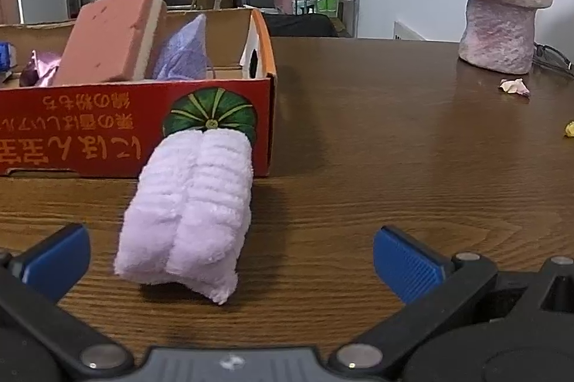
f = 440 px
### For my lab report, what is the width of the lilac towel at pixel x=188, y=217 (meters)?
0.053

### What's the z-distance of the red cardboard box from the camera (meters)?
0.267

